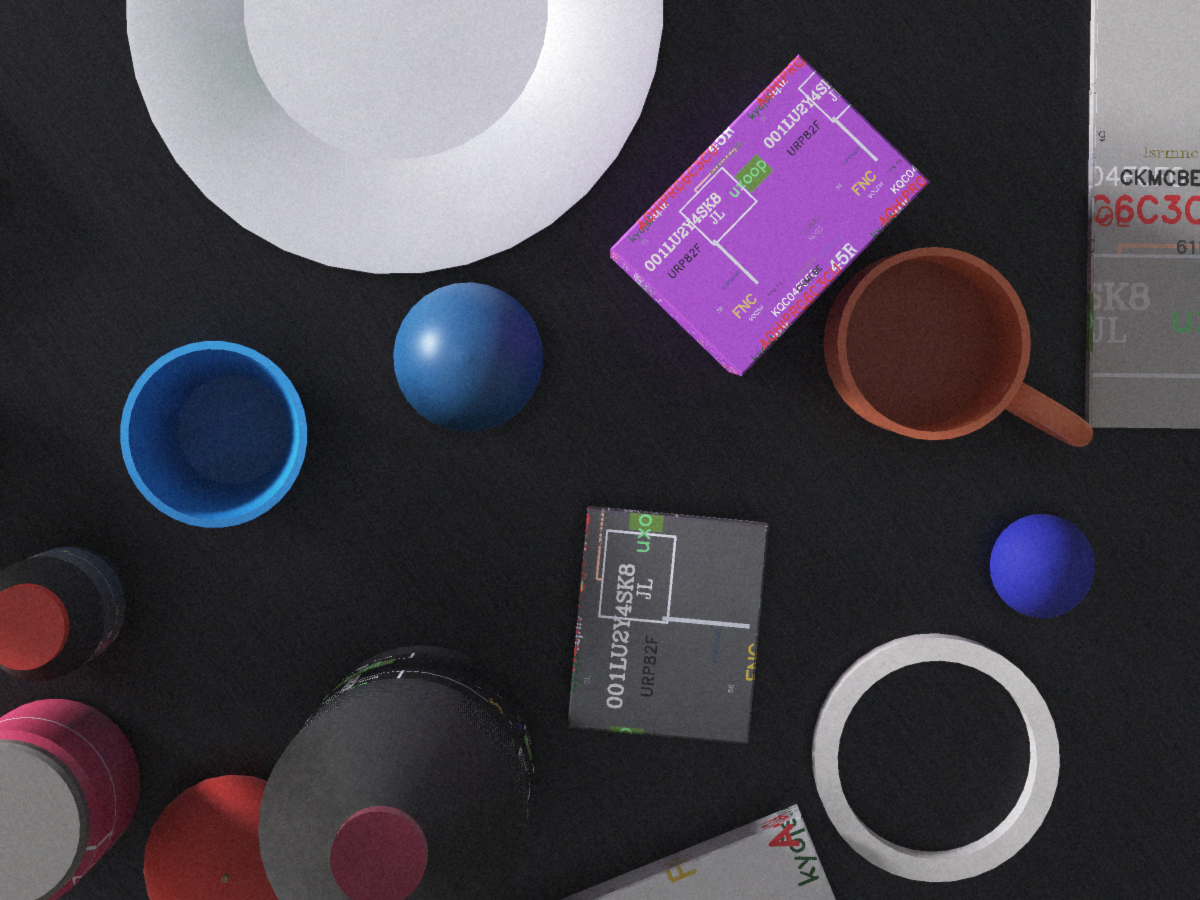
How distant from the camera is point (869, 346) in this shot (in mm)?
1607

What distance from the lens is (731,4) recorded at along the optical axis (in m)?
1.608

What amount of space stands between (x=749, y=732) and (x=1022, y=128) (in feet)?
0.839

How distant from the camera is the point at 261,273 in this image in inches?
63.41

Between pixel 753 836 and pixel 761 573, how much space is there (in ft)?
0.326

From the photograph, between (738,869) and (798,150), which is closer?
(798,150)

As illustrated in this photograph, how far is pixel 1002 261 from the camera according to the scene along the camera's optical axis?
1610 mm

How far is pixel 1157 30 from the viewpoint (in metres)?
1.594

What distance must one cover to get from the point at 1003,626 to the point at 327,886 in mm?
371

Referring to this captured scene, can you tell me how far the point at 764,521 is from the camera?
161.3 cm

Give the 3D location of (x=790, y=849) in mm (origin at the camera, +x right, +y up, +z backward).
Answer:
(72, -151, -1576)

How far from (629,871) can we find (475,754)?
25.8 centimetres

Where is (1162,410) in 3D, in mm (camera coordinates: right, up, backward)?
(215, 15, -1597)

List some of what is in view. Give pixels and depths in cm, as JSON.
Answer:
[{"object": "ball", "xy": [468, 357], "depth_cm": 155.4}, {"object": "mug", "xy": [937, 349], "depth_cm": 160.7}]

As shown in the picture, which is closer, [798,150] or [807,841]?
[798,150]

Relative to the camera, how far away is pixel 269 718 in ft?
5.300

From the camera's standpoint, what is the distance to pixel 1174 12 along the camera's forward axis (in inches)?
62.73

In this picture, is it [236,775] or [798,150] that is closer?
[798,150]
